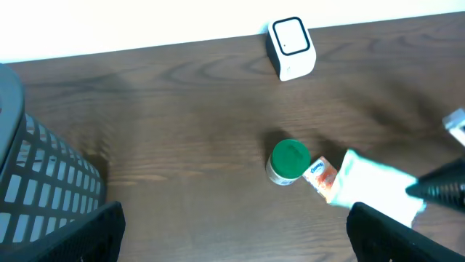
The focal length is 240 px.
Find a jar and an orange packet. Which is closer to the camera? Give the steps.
Jar: pixel (288, 164), depth ≈ 40.6 cm
Orange packet: pixel (320, 174), depth ≈ 44.9 cm
Comparison: 40.6 < 44.9
Closer: jar
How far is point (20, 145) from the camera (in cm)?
24.2
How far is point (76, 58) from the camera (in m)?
0.60
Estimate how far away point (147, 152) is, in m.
0.50
